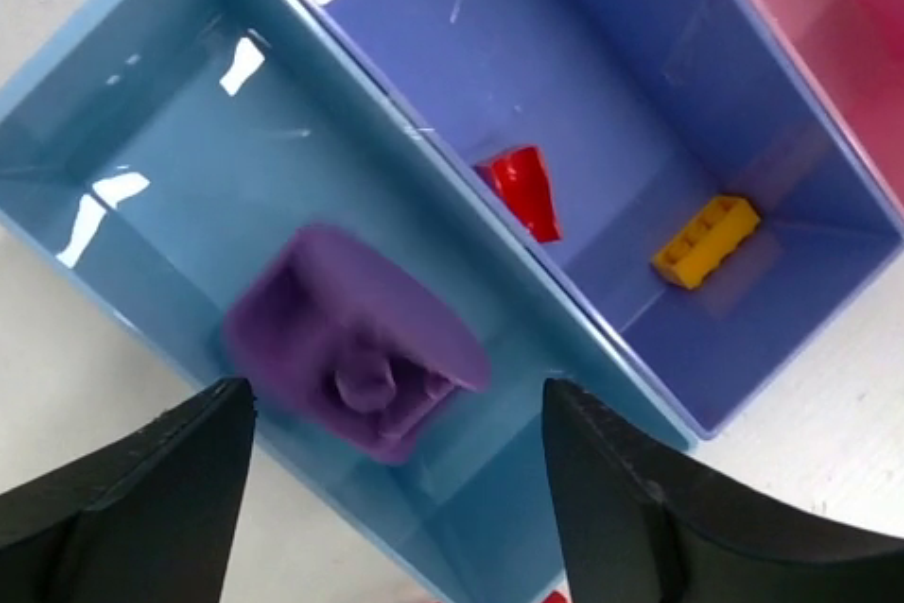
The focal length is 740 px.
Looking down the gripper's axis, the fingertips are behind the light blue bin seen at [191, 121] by 0.094 m.
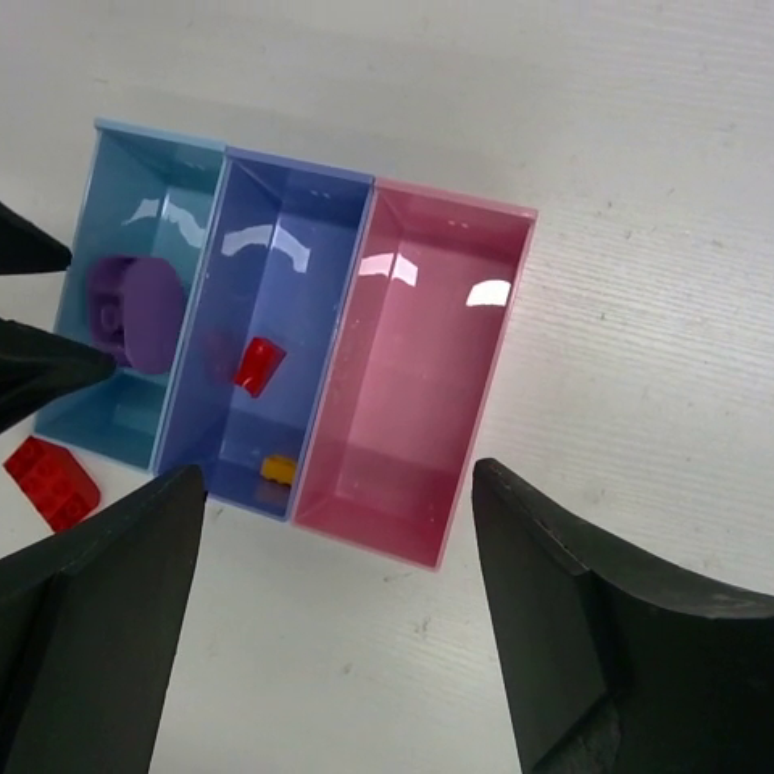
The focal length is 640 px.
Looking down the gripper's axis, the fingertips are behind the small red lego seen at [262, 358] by 0.164 m.
